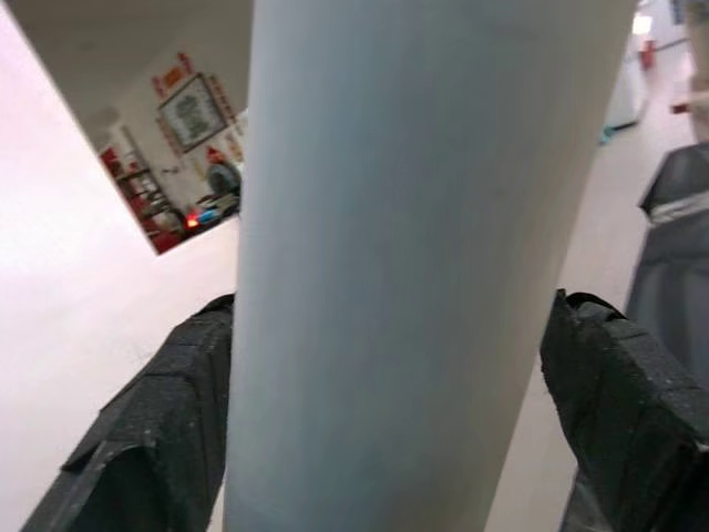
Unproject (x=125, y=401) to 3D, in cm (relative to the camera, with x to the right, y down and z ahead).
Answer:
(-3.4, 2.1, 6.6)

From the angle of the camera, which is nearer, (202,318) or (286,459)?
(286,459)

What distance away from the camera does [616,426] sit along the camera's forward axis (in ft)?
0.234

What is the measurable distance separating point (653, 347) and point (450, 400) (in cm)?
3.8

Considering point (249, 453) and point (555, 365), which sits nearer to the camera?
point (249, 453)

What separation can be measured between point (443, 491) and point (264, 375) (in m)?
0.031

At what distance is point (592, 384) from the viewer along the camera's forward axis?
7.7 centimetres

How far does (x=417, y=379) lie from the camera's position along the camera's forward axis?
0.192 feet

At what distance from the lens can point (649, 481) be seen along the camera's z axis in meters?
0.064

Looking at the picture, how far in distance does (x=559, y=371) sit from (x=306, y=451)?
5.3cm

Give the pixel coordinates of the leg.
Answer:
[410,267]

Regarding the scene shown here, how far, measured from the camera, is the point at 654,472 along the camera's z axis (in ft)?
0.207

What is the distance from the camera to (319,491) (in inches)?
2.45

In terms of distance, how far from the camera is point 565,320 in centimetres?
8.6

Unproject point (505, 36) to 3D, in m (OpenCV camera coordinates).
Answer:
(0.016, -0.024, 0.048)

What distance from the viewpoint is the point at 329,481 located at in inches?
2.43

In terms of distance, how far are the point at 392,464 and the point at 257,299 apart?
0.029 meters
